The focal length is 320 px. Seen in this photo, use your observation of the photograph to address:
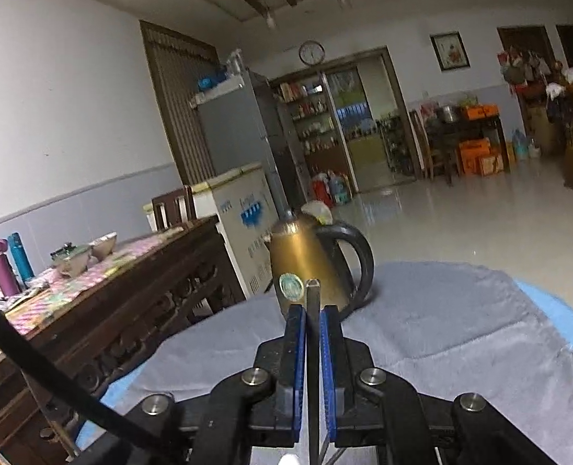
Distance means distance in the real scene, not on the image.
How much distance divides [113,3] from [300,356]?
310.0 cm

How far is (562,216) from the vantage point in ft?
5.683

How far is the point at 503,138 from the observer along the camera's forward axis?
318.0 cm

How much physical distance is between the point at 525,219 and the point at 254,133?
2496mm

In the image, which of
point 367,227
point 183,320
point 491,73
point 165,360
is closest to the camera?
point 165,360

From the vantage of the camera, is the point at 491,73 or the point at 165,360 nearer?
the point at 165,360

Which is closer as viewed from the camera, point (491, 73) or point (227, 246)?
point (227, 246)

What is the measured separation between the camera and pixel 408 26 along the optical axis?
3.631m

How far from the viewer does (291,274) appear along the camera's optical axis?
0.589 metres

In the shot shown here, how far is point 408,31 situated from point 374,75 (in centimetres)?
87.6

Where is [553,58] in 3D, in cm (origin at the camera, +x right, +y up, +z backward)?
(402.7, 268.4, -305.1)

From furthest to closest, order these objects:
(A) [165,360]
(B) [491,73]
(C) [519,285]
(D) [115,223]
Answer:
(B) [491,73], (D) [115,223], (A) [165,360], (C) [519,285]

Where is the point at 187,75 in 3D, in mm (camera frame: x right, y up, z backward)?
(-1082, 1665, -3022)

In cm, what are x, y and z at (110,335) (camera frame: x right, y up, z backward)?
(-39.2, -22.6, -60.7)

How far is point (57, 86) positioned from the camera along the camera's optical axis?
4.836ft

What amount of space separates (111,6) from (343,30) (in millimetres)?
3198

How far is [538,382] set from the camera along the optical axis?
0.274m

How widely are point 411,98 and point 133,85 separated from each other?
3.575 meters

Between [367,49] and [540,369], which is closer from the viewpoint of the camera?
[540,369]

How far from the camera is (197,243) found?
3.293ft

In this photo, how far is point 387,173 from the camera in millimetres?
4704

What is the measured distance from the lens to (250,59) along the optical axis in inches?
170.60

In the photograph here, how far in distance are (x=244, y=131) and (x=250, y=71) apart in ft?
2.008
